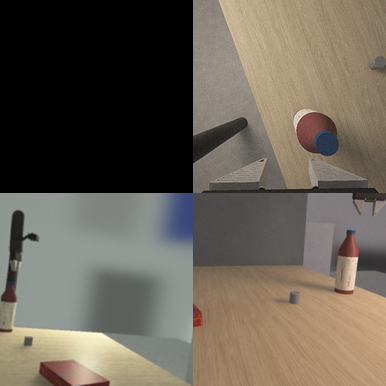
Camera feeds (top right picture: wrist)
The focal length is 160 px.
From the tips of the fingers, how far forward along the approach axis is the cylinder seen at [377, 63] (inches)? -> 10.0 inches
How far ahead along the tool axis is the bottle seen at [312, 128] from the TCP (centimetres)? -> 8.8 centimetres
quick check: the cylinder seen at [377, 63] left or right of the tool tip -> right
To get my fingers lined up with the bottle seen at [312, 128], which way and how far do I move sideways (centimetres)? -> right by 3.8 centimetres
